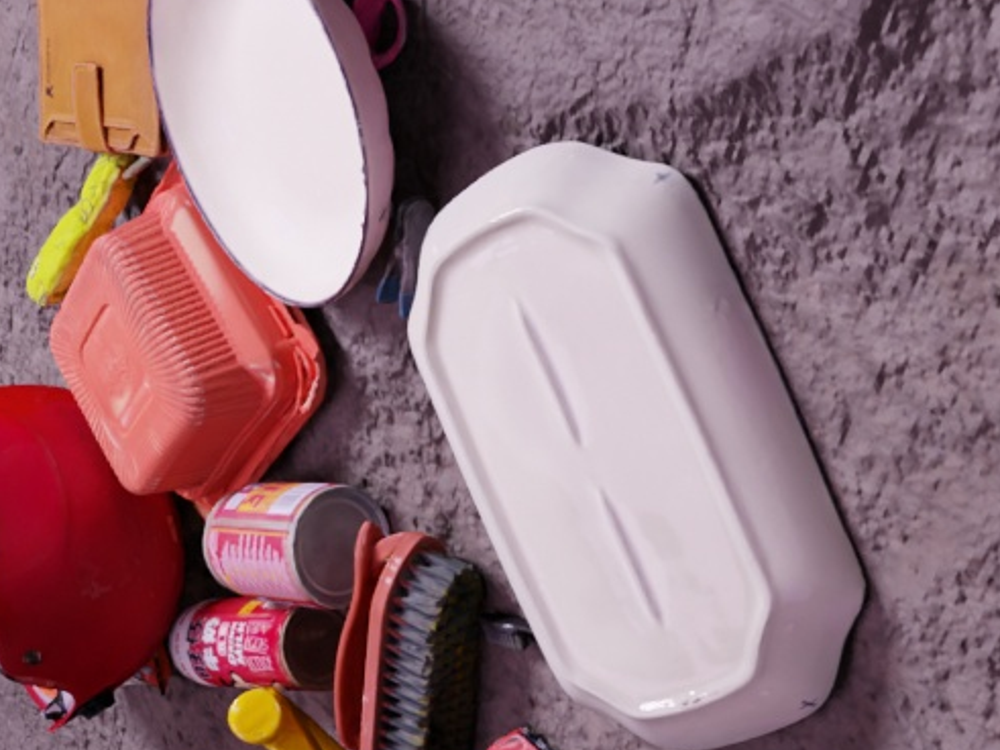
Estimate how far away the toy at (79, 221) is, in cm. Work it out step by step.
Endpoints: (127, 156), (36, 305)
Actual size ~ 10.1 cm
Size in pixels = sqrt((127 - 36)**2 + (305 - 156)**2) = 175 px
Focal length ~ 1870 px
Depth = focal length * actual size / size in pixels = 1870 * 10.1 / 175 = 107.9 cm
